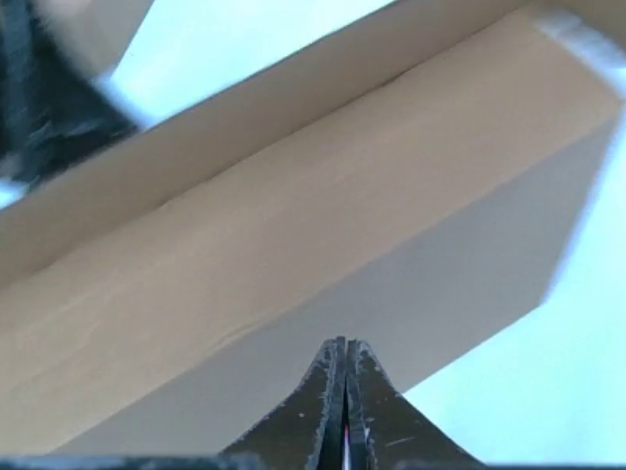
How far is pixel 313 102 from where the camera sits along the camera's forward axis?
0.221 meters

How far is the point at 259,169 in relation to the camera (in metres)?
0.224

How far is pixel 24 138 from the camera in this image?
0.279 m

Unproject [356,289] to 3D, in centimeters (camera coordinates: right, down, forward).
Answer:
(1.6, 1.9, 21.4)

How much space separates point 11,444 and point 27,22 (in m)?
0.181

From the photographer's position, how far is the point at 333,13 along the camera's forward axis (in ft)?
1.843

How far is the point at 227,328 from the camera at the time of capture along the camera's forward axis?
0.198 meters

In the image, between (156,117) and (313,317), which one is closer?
(313,317)

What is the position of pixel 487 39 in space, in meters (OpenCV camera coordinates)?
(0.068, -0.076, 0.240)

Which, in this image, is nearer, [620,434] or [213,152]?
[213,152]

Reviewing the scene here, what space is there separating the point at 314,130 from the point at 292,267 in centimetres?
5.5

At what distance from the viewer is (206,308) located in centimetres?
20.2

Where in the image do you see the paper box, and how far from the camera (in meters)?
[297, 242], 0.210 meters

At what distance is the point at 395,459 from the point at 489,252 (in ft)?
0.623

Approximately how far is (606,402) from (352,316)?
0.644 ft

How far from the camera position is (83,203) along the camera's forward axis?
0.200m

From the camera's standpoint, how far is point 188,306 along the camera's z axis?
0.203 metres

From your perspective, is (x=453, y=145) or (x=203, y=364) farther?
(x=453, y=145)
